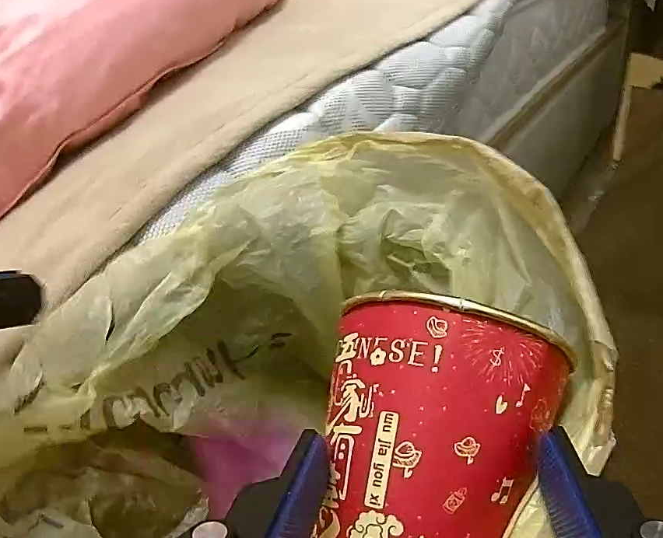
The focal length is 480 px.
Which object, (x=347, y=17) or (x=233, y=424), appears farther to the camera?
(x=347, y=17)

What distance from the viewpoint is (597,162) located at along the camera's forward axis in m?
0.97

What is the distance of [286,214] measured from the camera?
22.7 centimetres

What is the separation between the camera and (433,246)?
0.668 ft

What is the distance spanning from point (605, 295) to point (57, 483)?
0.23 m

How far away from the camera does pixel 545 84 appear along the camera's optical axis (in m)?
0.64

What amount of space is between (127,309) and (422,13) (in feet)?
1.23

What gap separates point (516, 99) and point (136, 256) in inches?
20.64

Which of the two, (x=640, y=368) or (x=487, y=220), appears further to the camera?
(x=487, y=220)

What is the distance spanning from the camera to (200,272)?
8.83 inches

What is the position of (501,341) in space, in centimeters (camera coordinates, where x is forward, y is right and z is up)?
(10.9, 4.0, -1.7)

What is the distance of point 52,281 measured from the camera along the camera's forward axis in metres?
0.23

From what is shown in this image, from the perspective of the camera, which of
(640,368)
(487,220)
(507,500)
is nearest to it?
(507,500)

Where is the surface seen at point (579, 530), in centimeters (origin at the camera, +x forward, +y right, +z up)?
(7.0, 4.4, -4.8)

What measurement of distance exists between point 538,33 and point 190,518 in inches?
25.88

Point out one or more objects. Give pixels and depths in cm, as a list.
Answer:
- red cup (433, 459): 10.3 cm
- yellow bin bag (247, 265): 22.8 cm

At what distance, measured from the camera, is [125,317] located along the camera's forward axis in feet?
0.69

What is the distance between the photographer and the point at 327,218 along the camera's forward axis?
0.22 metres
